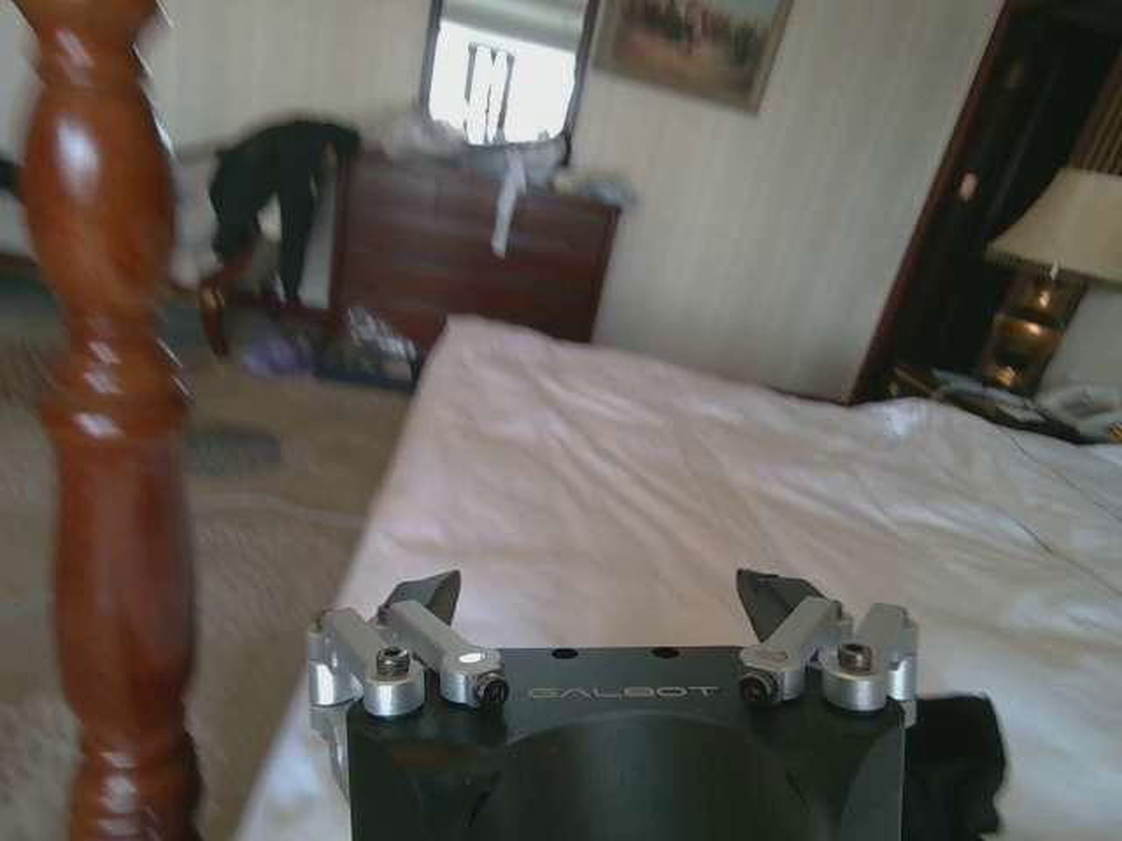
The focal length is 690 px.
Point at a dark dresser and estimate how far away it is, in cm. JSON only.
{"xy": [418, 263], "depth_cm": 293.5}
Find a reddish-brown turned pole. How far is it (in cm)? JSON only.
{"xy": [95, 162], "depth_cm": 38.6}
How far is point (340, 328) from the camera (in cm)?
294.2
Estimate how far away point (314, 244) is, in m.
2.961
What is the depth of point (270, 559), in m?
1.665
